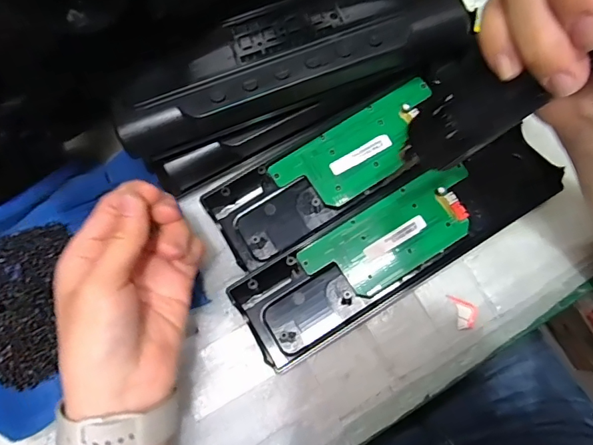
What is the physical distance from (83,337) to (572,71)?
24.4 cm

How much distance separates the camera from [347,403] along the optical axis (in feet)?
1.012

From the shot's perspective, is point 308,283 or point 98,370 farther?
point 308,283

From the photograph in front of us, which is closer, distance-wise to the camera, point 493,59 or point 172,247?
point 493,59

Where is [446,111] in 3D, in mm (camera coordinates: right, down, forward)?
(69, -50, 204)

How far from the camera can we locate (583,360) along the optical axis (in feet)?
2.981

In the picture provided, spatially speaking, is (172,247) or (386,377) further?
(386,377)

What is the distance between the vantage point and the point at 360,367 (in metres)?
0.313

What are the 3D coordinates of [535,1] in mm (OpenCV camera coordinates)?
(82, -75, 151)

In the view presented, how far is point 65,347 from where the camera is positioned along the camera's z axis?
23.7 centimetres

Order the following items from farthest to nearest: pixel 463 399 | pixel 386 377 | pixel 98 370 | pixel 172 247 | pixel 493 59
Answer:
pixel 463 399 → pixel 386 377 → pixel 172 247 → pixel 98 370 → pixel 493 59

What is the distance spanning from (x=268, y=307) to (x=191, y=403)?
8.3 cm

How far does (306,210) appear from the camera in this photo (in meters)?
0.341

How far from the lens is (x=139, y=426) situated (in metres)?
0.239

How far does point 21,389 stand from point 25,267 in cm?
8.4

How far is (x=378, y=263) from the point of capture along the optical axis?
314 millimetres

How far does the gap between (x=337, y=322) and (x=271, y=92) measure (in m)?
0.163

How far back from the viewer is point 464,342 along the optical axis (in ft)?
1.010

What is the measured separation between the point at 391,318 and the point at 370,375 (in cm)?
4.3

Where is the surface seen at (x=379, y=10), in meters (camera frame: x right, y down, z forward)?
(0.056, -0.141, 0.305)

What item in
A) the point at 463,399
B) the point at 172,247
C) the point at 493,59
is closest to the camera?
the point at 493,59

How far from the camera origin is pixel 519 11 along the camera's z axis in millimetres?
157
